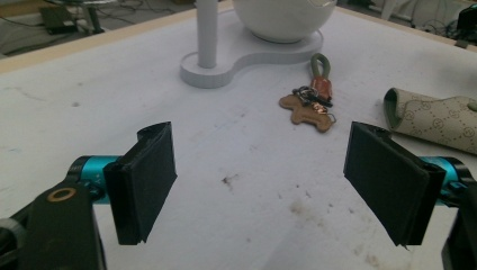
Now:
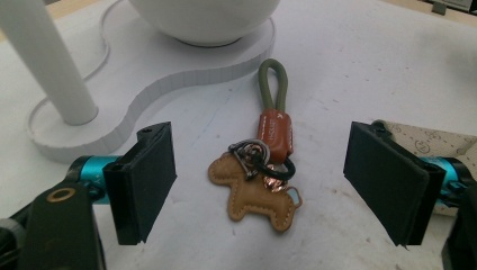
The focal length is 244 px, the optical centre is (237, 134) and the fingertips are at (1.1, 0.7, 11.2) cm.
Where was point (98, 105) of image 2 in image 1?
[216, 61]
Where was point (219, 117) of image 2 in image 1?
[285, 80]
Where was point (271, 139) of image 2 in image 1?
[319, 89]
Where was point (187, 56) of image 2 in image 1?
[264, 46]
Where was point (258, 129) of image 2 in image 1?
[310, 85]
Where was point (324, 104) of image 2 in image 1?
[355, 83]
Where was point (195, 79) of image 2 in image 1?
[269, 58]
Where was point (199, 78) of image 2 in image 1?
[272, 58]
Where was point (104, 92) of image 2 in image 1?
[217, 56]
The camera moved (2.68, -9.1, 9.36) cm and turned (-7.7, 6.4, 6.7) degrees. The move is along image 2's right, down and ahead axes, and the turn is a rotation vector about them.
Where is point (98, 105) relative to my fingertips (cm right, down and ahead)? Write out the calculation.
Same point in image 1: (216, 61)
Lens distortion: small
Without the rotation = (216, 61) rotated by (7.7, -6.4, -6.7) degrees = (175, 27)
Shift in y = 27 - 105 = -78 px
Pixels from centre = 27 - 134 = -107 px
Depth = (focal length · move down - pixels from centre · move ahead) / shift = (244 · (-9.1) - (-107) · 9.36) / (-78) = (-2220.4 - (-1001.52)) / (-78) = -1218.88 / (-78) = 15.6 cm
Right of the camera = (x - centre x) · depth / focal length = (98 - 237) · 15.6 / 244 = -8.9 cm
Down from the camera = (y - centre y) · depth / focal length = (105 - 134) · 15.6 / 244 = -1.9 cm
Offset = (right, down, depth) - fingertips = (-8.9, -1.9, 15.6) - (1.1, 0.7, 11.2) = (-10.0, -2.6, 4.4) cm
Would closing now pinch that exact spot? no
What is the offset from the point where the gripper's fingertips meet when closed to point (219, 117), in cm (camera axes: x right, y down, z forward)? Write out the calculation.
Same point in image 1: (285, 80)
Lens distortion: small
Without the rotation = (285, 80) rotated by (7.7, -6.4, -6.7) degrees = (250, 42)
Shift in y = 42 - 117 = -75 px
Pixels from centre = 42 - 134 = -92 px
Depth = (focal length · move down - pixels from centre · move ahead) / shift = (244 · (-9.1) - (-92) · 9.36) / (-75) = (-2220.4 - (-861.12)) / (-75) = -1359.28 / (-75) = 18.1 cm
Right of the camera = (x - centre x) · depth / focal length = (219 - 237) · 18.1 / 244 = -1.3 cm
Down from the camera = (y - centre y) · depth / focal length = (117 - 134) · 18.1 / 244 = -1.3 cm
Offset = (right, down, depth) - fingertips = (-1.3, -1.3, 18.1) - (1.1, 0.7, 11.2) = (-2.4, -2.0, 6.9) cm
Would closing now pinch that exact spot? no
